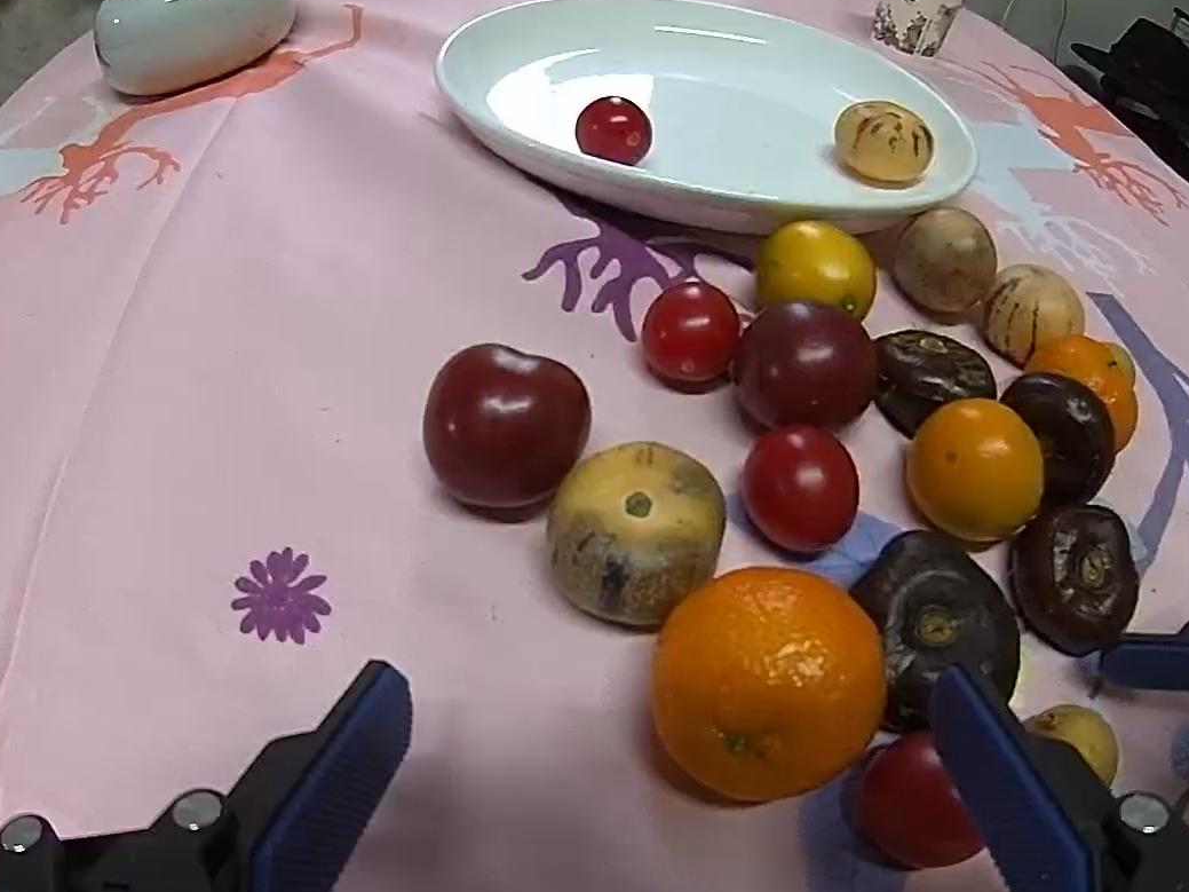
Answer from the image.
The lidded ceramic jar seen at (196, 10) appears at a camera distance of 26 centimetres.
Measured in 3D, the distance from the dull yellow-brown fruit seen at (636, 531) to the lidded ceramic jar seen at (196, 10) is 39 centimetres.
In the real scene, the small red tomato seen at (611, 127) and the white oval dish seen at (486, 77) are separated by 10 centimetres, point to point.
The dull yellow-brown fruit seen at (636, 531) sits 14 centimetres from the camera.
